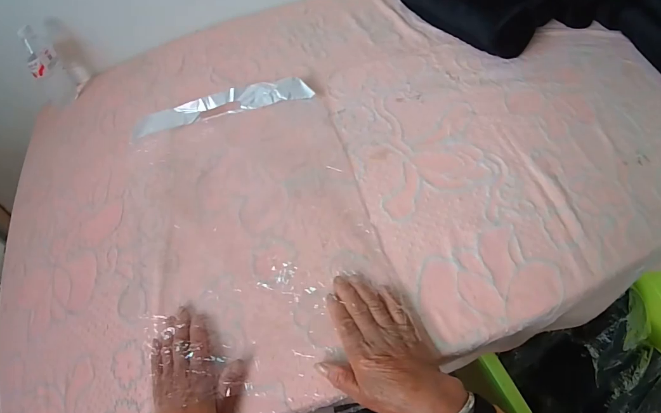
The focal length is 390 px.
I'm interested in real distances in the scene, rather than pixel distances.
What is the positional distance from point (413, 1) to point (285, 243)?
555 millimetres

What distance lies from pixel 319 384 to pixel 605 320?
63.8cm

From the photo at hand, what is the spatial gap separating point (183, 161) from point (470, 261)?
39.9 centimetres

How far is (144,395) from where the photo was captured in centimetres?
36.2

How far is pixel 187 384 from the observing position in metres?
0.34

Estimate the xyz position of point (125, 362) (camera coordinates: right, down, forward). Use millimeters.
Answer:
(-244, 175, 386)

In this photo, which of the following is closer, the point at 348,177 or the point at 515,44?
the point at 348,177

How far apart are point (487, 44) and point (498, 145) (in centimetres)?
23.4

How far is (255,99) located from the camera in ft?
1.87

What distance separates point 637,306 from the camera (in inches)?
25.40

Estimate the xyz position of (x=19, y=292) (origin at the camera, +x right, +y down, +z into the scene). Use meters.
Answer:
(-0.484, 0.112, 0.450)

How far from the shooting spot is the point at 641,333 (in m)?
0.63

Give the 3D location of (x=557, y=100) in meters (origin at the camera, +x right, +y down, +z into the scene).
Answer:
(0.379, -0.192, 0.563)

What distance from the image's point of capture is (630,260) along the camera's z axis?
400mm

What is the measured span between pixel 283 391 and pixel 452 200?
0.985ft

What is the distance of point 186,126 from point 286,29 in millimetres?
333

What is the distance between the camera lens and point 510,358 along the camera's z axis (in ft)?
2.04

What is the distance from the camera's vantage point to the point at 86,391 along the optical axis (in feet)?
1.20

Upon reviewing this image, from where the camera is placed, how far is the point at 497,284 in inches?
15.86
